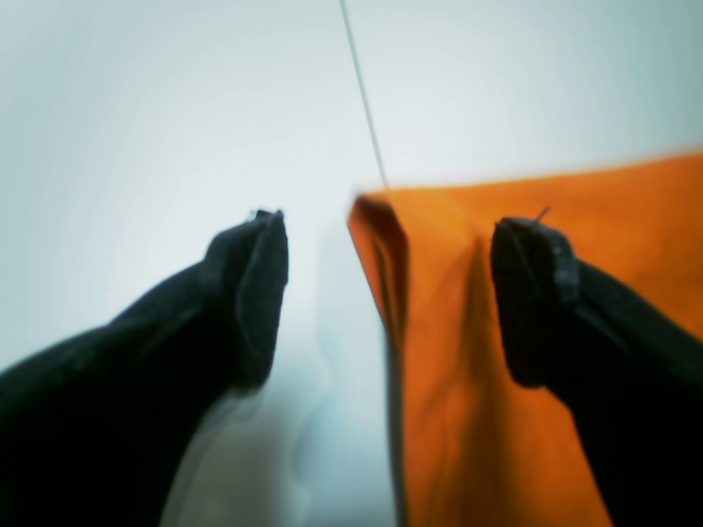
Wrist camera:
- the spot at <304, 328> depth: 0.129 meters.
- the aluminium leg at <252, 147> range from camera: Not visible.
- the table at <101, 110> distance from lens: 0.126 meters.
